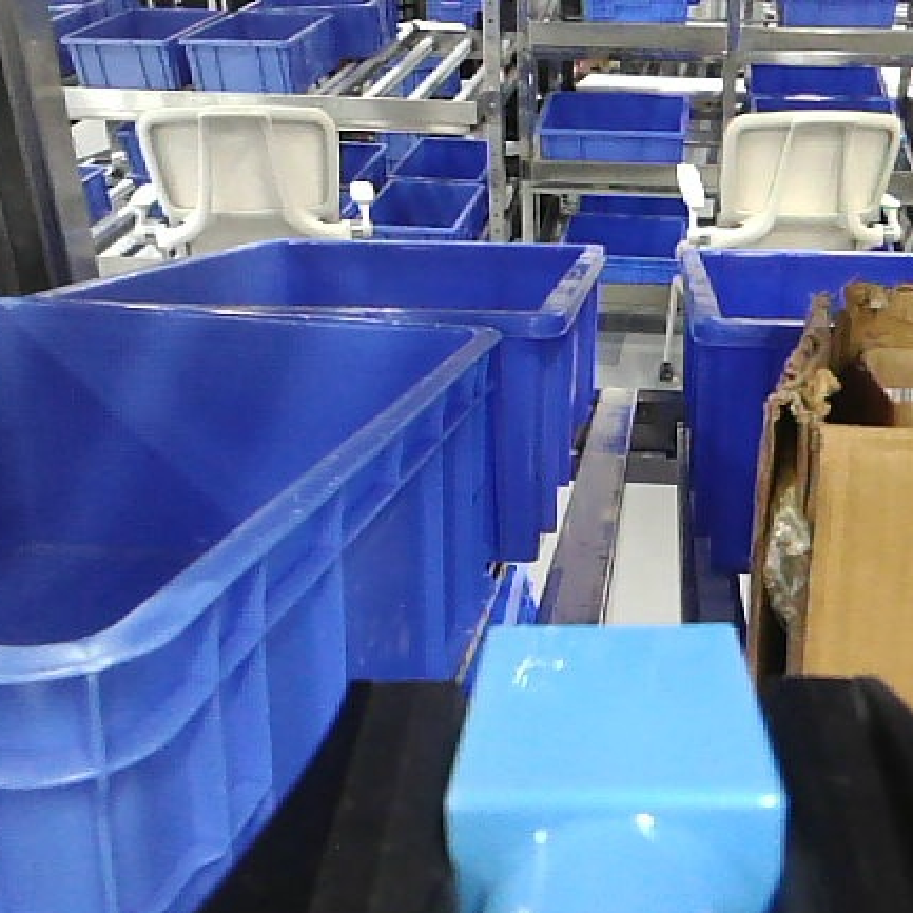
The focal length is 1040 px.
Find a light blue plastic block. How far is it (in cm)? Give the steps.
Location: (616, 806)
Edges: (448, 819), (783, 819)
Span in the image = 783 - 448 = 335 px
True span ~ 2.8 cm
Distance from the camera = focal length * true span / span in the image = 1040 * 2.8 / 335 = 8.7 cm
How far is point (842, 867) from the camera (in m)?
0.083
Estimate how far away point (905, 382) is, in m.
0.549
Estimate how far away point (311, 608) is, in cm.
33.2
